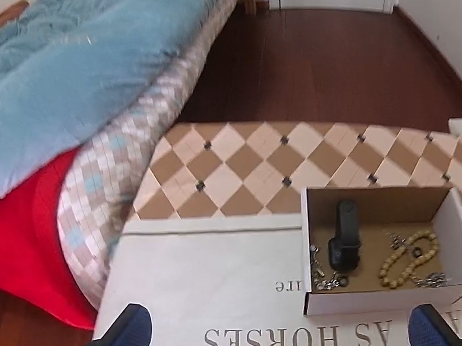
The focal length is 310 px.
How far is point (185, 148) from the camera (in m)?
0.483
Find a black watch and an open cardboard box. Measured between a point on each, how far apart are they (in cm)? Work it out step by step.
Black watch: at (345, 244), depth ≈ 32.2 cm
Open cardboard box: at (383, 251), depth ≈ 36.6 cm
Gap across the image ≈ 6.0 cm
Depth gap = 36.6 − 32.2 = 4.4 cm
Distance = √(gap across the image² + depth gap²) = √(6.0² + 4.4²) = 7.4 cm
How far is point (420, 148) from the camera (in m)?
0.465
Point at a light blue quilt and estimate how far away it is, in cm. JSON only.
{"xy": [61, 73], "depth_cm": 38.2}
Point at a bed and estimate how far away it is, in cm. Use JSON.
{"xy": [132, 134], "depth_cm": 50.2}
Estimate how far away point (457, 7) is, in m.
1.121
